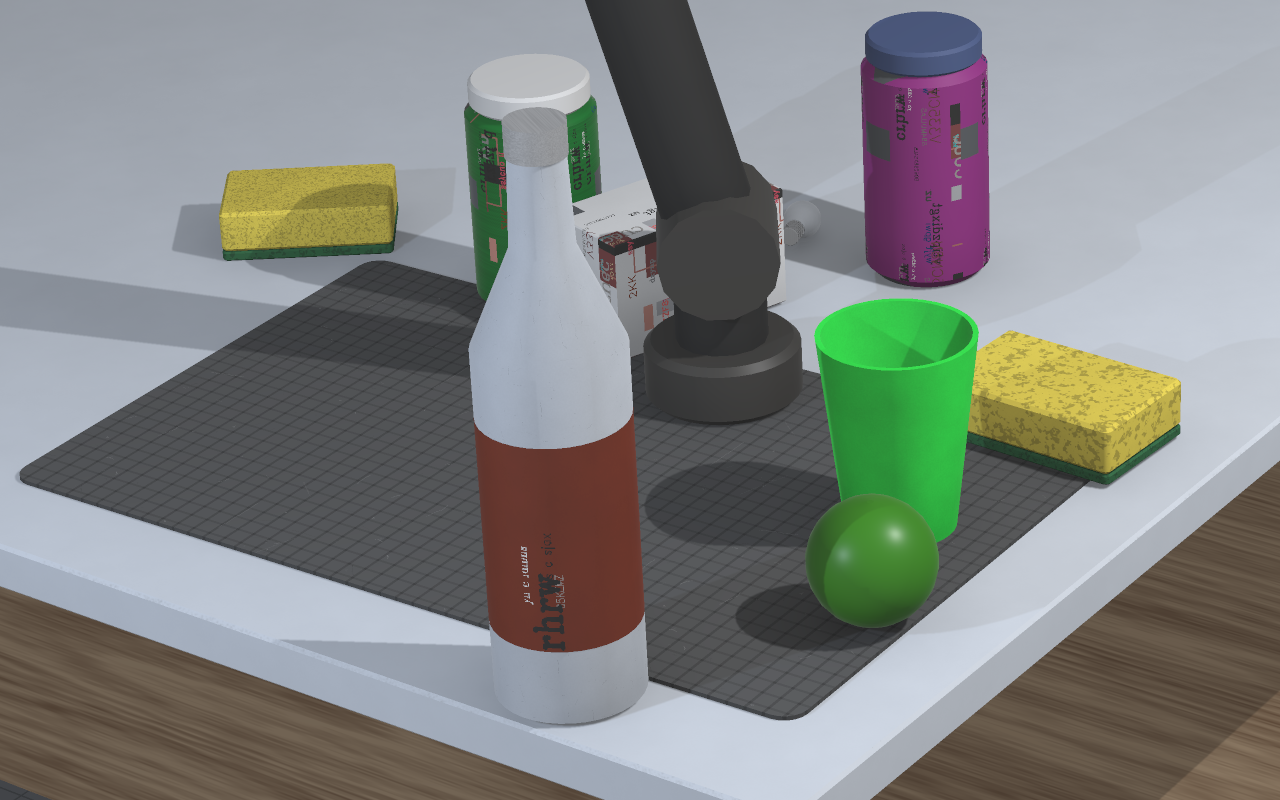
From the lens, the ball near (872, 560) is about 2.1 meters away.
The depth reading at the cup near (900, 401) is 2.1 meters.
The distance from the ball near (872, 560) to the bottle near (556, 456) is 0.2 meters.
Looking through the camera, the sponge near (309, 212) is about 2.5 meters away.
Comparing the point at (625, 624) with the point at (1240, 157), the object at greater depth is the point at (1240, 157).
